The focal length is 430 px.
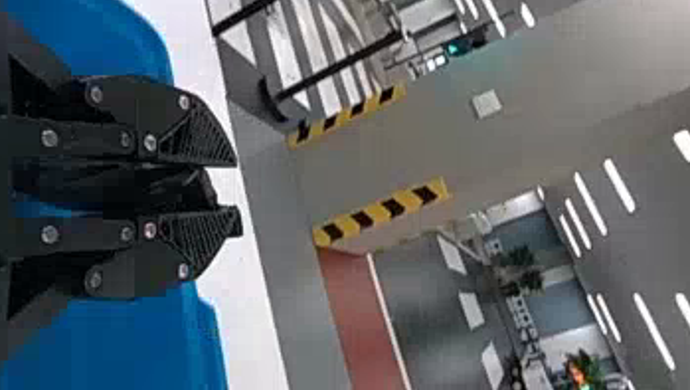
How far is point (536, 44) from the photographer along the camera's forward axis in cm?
219.6

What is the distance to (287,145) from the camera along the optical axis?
2.690 m

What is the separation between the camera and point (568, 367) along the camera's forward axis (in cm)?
899.5

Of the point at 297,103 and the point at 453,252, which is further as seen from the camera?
the point at 453,252

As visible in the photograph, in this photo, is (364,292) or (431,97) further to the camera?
(364,292)

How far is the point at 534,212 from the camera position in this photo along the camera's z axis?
10.673m

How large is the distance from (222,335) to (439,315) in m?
4.780

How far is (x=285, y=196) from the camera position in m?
2.386

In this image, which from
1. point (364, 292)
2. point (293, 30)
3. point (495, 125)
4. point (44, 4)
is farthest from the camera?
point (293, 30)

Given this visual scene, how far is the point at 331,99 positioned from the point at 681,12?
2724mm

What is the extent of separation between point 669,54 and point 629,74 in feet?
0.621

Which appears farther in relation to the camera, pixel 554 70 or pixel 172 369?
pixel 554 70

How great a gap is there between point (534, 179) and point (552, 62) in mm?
683

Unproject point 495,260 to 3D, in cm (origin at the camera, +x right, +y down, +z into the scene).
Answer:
(390.5, 169.4, 1096.4)

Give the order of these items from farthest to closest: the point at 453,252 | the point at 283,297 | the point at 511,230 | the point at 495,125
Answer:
the point at 511,230 > the point at 453,252 > the point at 495,125 > the point at 283,297

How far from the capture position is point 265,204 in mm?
2155

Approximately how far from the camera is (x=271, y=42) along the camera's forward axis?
3.175 m

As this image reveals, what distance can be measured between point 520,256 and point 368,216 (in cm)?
952.6

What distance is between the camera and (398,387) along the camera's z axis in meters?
2.933

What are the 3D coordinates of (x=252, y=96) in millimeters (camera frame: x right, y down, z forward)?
(-538, -578, 2524)

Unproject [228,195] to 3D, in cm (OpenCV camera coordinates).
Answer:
(-12.0, 0.0, 45.4)

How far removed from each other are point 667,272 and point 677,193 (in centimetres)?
171.2

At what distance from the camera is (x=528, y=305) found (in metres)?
11.012
